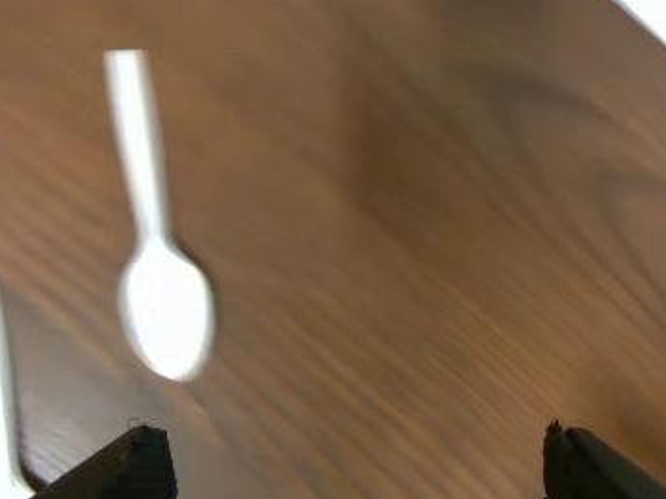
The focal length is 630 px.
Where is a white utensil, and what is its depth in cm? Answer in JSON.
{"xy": [166, 306], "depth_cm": 31.0}
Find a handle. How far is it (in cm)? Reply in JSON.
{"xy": [137, 121], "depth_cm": 32.2}
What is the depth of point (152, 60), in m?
0.328
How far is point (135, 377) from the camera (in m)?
0.311
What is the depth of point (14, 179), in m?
0.308
